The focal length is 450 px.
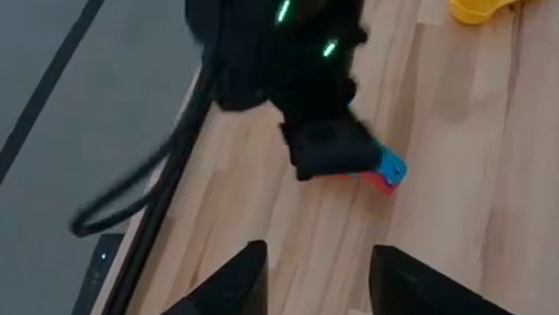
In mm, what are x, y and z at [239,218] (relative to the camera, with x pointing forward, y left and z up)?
(562, 49, -76)

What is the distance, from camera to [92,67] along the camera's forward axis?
1779mm

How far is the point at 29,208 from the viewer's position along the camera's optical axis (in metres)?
1.53

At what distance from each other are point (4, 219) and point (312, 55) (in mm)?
1566

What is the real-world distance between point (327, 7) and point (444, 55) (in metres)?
0.40

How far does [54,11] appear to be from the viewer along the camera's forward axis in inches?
76.47

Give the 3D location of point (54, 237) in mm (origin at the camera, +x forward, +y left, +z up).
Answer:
(1472, 740, -264)

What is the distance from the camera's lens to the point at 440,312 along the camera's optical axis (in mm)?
69

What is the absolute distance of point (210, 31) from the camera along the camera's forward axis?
0.881 feet

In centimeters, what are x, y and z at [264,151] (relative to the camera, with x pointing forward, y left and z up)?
(60.0, 1.9, 0.8)

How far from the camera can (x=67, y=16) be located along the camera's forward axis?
192.5 cm

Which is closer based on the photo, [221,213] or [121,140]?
[221,213]

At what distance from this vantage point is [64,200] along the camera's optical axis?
153.0 cm

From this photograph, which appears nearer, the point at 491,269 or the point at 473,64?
the point at 491,269

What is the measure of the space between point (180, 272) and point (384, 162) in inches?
10.83

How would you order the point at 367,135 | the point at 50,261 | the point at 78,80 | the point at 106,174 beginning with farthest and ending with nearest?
the point at 78,80
the point at 106,174
the point at 50,261
the point at 367,135

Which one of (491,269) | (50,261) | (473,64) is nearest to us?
(491,269)

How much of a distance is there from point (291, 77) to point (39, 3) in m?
2.05

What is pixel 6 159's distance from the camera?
1.63 meters

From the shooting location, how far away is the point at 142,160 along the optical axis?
1.56 meters

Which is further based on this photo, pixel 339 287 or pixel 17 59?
pixel 17 59

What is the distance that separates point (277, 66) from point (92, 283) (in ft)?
2.53

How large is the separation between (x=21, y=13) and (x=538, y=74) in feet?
6.71
